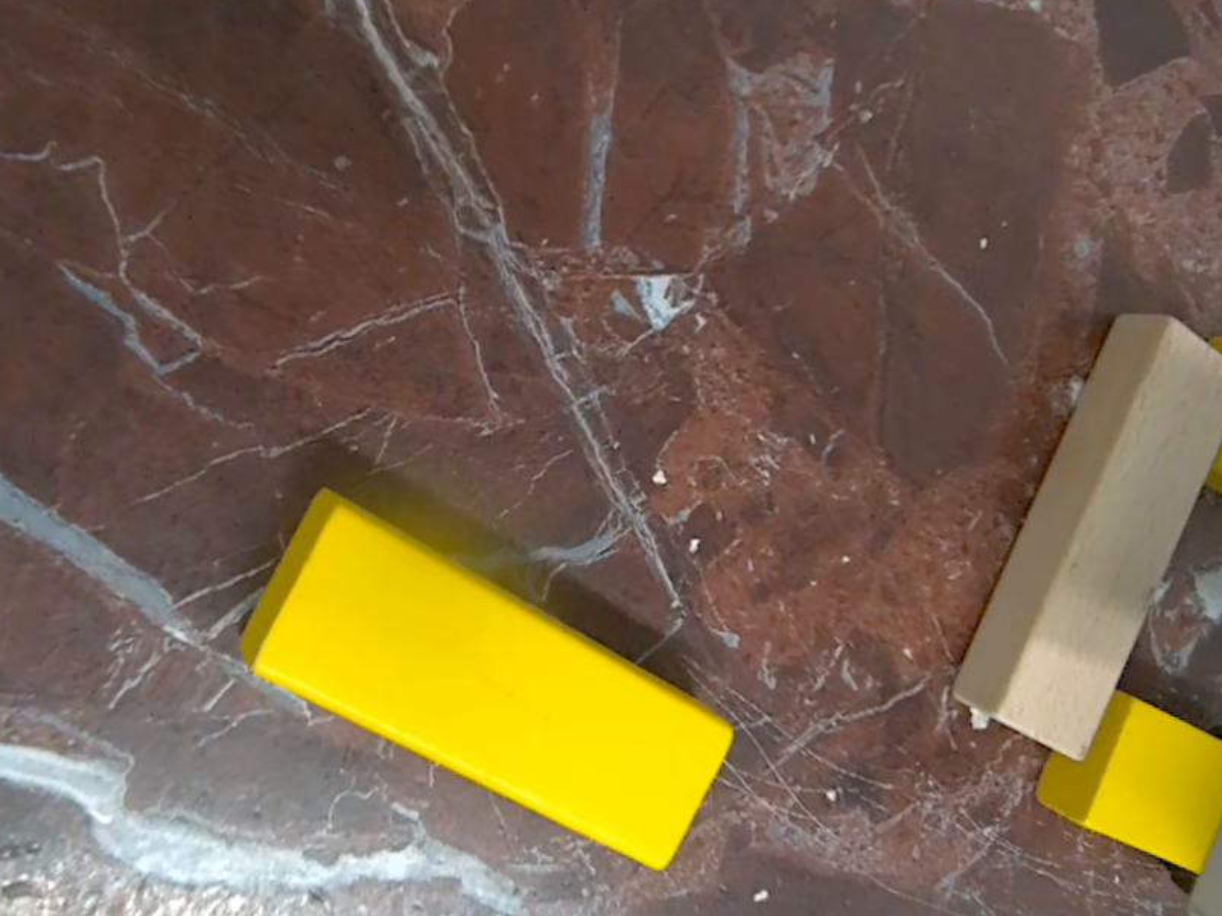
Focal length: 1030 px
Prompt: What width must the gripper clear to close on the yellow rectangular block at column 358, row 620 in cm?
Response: 3.0

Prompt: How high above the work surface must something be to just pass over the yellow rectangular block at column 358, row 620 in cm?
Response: 1.6

